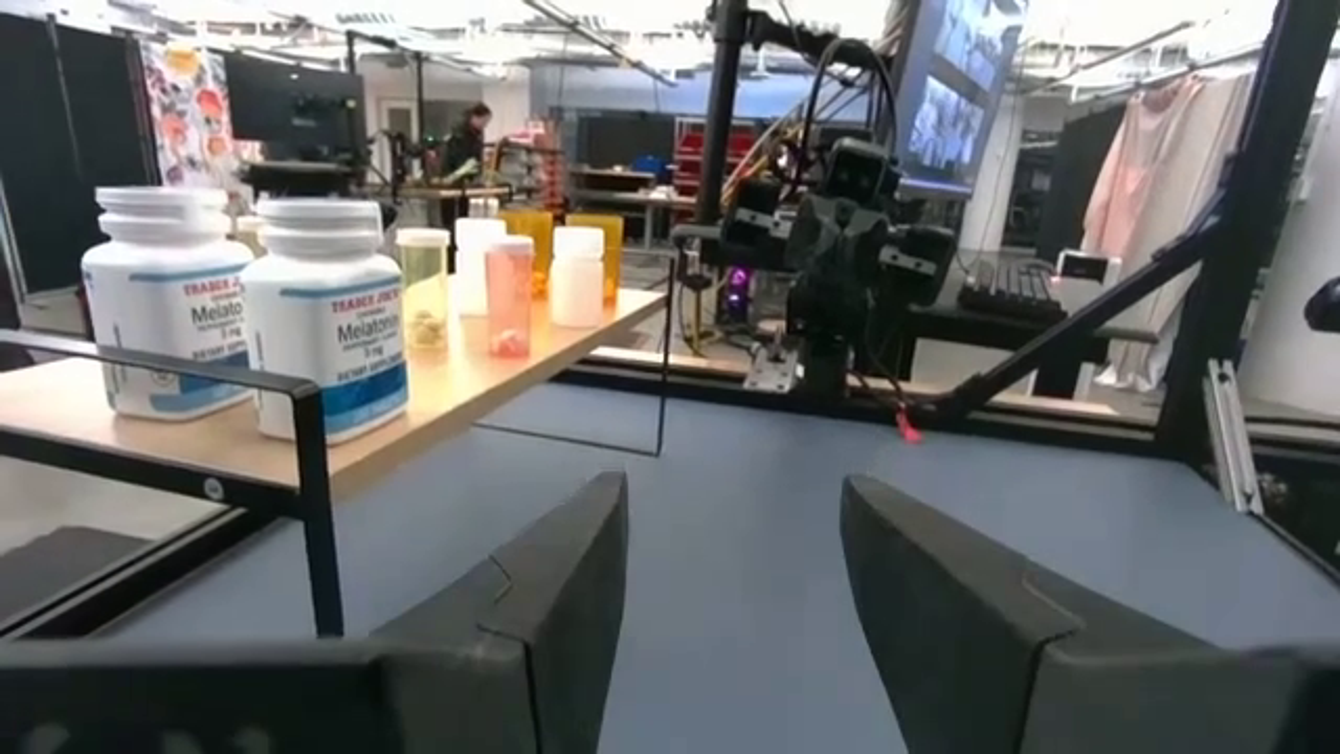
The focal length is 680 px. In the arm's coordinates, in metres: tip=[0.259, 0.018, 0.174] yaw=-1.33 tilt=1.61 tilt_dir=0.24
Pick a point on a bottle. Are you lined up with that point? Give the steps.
Bottle: pixel (323, 283)
Going straight down, the gripper lands: below the image
Gap right in the image ≈ -0.134 m
Gap up in the image ≈ 0.137 m
Image right, in the arm's axes = (cos(yaw), sin(yaw)) = (cos(-1.33), sin(-1.33)) = (0.238, -0.971)
Image up, in the arm's axes = (-sin(yaw), cos(yaw)) = (0.971, 0.238)
Move = gap right × image right + gap up × image up = -0.134 × (0.238, -0.971) + 0.137 × (0.971, 0.238) = (0.101, 0.163) m
New position = tip + move = (0.259, 0.018) + (0.101, 0.163) = (0.360, 0.181) m
Length of the move = √(0.101² + 0.163²) = 0.192 m
Lined up (within 0.02 m)? 0.192 ≥ 0.02, so no
